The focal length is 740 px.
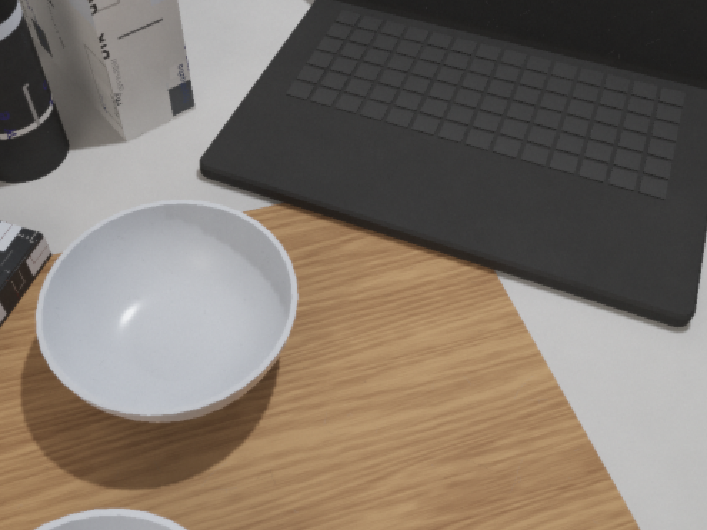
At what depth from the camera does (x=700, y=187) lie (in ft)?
1.618

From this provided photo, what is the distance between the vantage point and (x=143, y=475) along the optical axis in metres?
0.371

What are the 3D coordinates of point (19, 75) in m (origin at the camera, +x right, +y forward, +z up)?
(-0.201, 0.434, 0.114)

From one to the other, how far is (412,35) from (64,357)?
0.362 m

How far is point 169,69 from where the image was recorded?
0.499 meters

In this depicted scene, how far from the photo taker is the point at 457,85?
54.7cm

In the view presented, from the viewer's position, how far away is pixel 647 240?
0.464 m

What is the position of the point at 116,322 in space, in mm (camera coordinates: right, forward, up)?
(-136, 417, -33)

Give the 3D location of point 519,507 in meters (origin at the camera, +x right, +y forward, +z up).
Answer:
(0.081, 0.372, -0.119)

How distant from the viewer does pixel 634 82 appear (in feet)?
1.818

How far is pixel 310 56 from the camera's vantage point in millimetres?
562

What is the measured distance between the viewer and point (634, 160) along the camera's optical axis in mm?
505

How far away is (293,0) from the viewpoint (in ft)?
2.053
